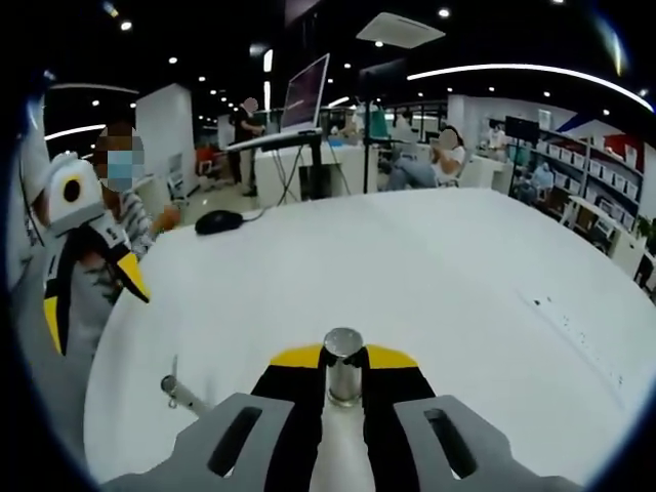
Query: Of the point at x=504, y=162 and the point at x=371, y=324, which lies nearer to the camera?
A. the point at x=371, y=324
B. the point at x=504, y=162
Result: A. the point at x=371, y=324
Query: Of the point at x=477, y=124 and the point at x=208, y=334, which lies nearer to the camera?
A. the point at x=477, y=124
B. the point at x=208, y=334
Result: B. the point at x=208, y=334
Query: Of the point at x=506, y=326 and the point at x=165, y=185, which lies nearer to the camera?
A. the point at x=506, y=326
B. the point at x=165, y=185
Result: A. the point at x=506, y=326
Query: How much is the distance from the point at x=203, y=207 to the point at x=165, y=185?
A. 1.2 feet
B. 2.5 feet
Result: B. 2.5 feet
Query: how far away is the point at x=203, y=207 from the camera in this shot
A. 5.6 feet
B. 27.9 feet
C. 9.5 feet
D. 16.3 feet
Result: C. 9.5 feet
